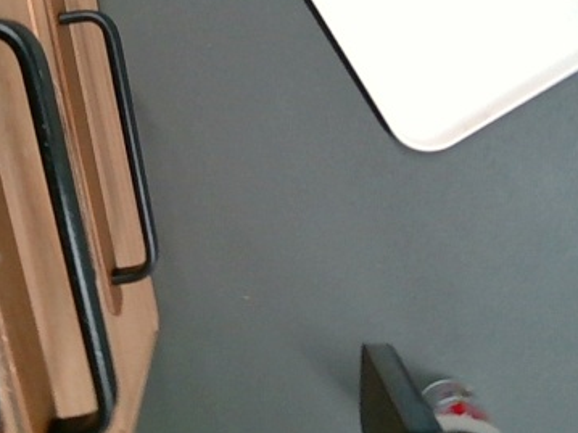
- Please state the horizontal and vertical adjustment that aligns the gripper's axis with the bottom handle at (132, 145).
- left by 37 millimetres, up by 25 millimetres
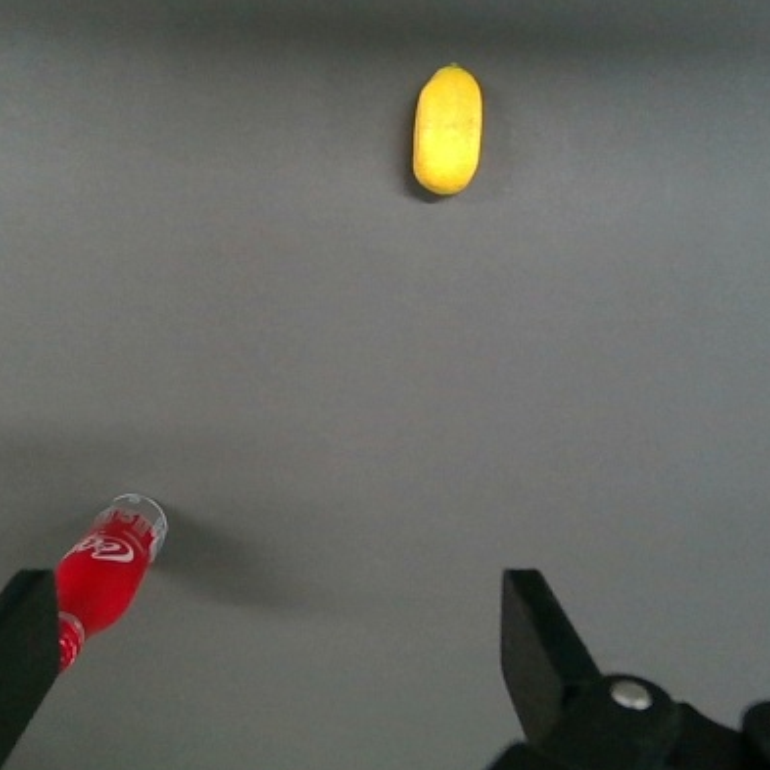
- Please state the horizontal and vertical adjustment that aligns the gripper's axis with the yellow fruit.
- right by 96 millimetres, up by 140 millimetres
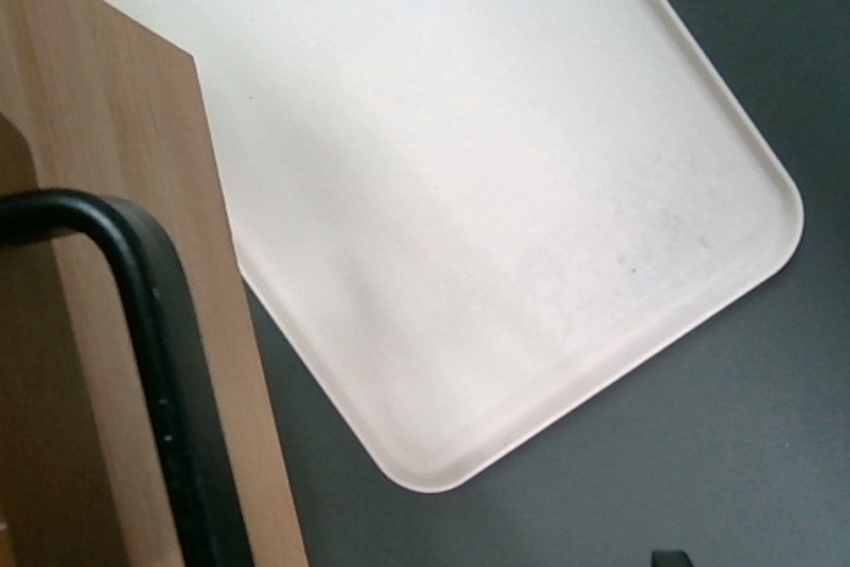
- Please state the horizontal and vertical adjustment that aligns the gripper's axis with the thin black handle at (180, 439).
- left by 41 millimetres, up by 41 millimetres
